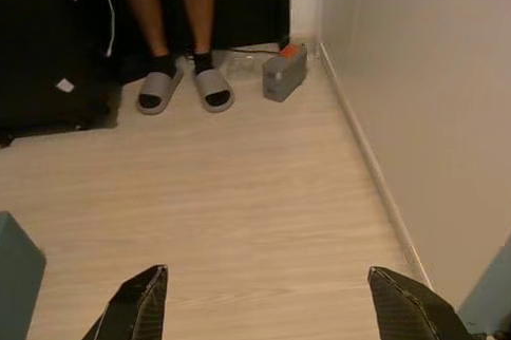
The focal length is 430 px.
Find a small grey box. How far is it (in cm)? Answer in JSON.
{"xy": [285, 72], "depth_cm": 134.5}
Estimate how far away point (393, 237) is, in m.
1.018
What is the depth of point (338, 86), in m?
1.307
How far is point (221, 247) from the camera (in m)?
1.044
